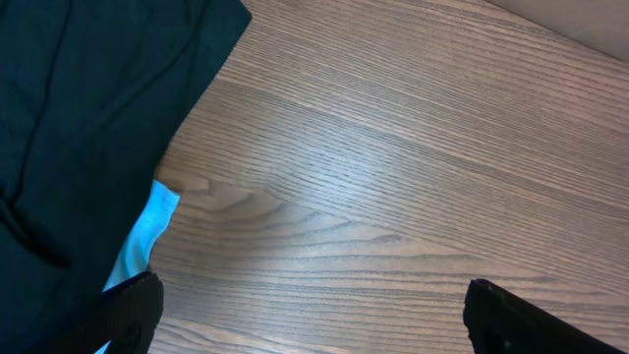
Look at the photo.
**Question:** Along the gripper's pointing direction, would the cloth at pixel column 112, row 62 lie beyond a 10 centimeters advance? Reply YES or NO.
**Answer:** YES

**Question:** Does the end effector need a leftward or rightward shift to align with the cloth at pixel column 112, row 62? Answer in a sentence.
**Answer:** Compared with the jaws, the cloth at pixel column 112, row 62 is off to the left.

